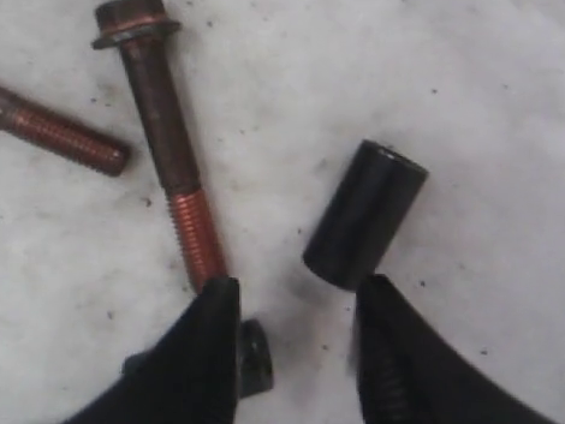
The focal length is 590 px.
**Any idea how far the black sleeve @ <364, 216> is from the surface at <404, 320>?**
4.3 cm.

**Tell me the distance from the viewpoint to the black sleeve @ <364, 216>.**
13.7 cm.

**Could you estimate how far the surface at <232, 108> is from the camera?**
14.5 cm.

